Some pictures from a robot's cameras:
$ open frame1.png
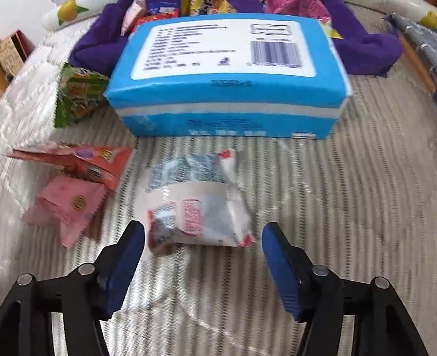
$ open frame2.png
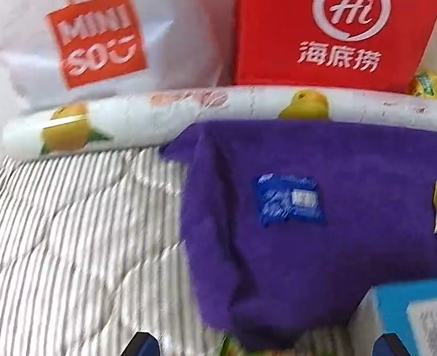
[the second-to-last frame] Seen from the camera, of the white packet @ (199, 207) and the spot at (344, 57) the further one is the spot at (344, 57).
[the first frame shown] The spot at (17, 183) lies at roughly 0.171 m from the camera.
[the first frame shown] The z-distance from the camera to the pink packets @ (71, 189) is 0.138 m.
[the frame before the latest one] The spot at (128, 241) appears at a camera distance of 0.091 m.
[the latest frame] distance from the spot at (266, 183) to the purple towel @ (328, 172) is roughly 0.080 m
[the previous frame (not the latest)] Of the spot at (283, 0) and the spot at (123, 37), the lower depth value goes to the spot at (283, 0).
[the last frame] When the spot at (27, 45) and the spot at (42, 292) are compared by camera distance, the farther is the spot at (27, 45).
